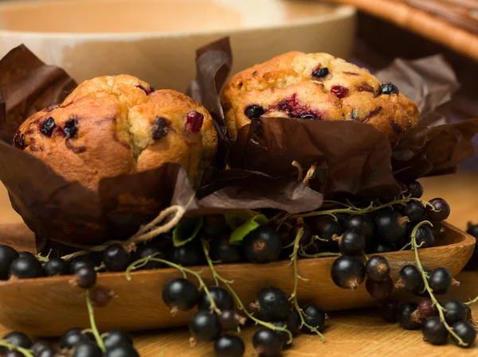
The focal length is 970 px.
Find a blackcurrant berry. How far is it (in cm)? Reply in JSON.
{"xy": [262, 245], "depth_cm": 32.8}
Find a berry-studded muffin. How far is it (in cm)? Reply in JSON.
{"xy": [120, 132], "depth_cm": 34.3}
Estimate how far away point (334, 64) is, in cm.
39.4
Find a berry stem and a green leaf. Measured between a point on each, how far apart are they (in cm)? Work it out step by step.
Berry stem: at (428, 285), depth: about 33.3 cm
Green leaf: at (247, 228), depth: about 33.0 cm
Gap in the image plane: about 6.5 cm
Depth gap = 33.3 - 33.0 = 0.3 cm
Distance = sqrt(gap in the image plane^2 + depth gap^2) = sqrt(6.5^2 + 0.3^2) = 6.5 cm
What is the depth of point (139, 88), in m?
0.365
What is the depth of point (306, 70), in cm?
38.9
